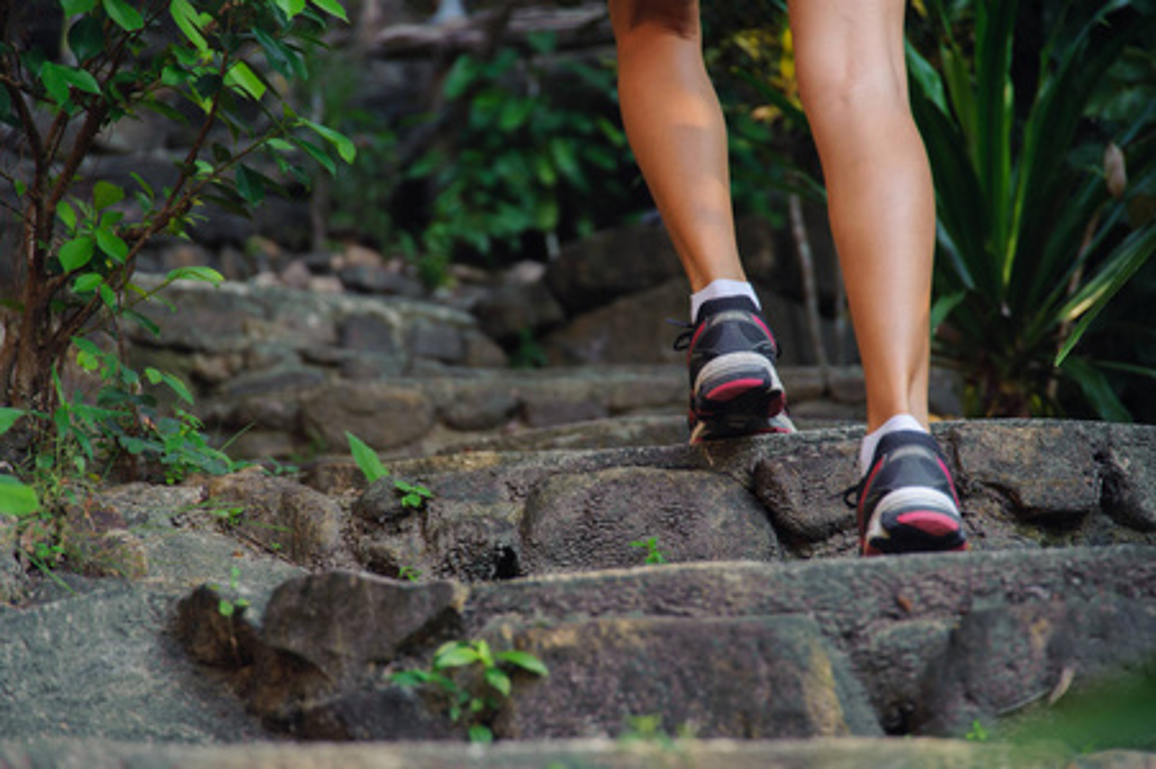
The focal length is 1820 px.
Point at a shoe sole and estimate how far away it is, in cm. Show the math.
Location: (916, 534)
Endpoints: (865, 539), (962, 531)
Size in the image = √((962 − 865)² + (539 − 531)²) = 97 px
Actual size ≈ 7.1 cm
Depth = focal length × actual size ÷ size in the image = 1820 × 7.1 ÷ 97 = 133.2 cm
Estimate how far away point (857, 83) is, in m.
1.443
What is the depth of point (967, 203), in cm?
226.2
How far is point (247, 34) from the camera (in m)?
1.573
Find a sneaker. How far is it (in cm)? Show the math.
Location: (731, 372)
Endpoints: (724, 298), (742, 434)
Size in the image = √((742 − 724)² + (434 − 298)²) = 137 px
Actual size ≈ 11.6 cm
Depth = focal length × actual size ÷ size in the image = 1820 × 11.6 ÷ 137 = 154.1 cm
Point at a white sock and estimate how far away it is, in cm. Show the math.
Location: (721, 293)
Endpoints: (690, 301), (752, 288)
Size in the image = √((752 − 690)² + (301 − 288)²) = 63 px
Actual size ≈ 5.4 cm
Depth = focal length × actual size ÷ size in the image = 1820 × 5.4 ÷ 63 = 156.0 cm
